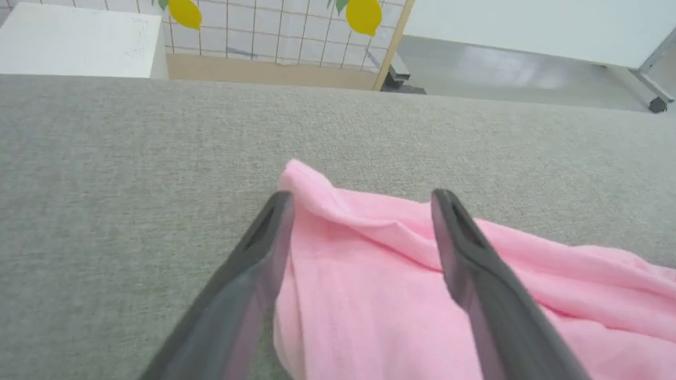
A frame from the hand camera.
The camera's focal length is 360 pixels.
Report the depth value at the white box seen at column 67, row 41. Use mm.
530 mm.
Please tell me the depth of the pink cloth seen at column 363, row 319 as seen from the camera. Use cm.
13.0 cm.
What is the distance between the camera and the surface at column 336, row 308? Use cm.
13.0 cm.
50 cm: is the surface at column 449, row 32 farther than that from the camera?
Yep.
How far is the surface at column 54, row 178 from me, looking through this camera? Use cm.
16.0 cm.
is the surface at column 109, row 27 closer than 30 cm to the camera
Nope.
